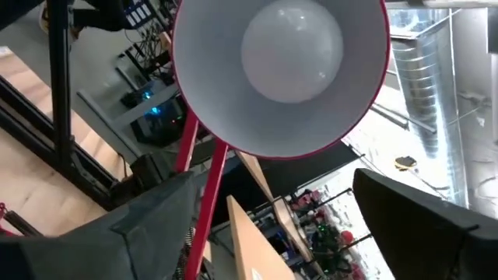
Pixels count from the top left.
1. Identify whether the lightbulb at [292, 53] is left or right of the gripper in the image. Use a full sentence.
The lateral correction needed for the lightbulb at [292, 53] is to the right.
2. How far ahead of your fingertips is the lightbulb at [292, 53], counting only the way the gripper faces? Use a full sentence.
Measured along the approach axis, the fingertips are short of the lightbulb at [292, 53] by 5.6 cm.
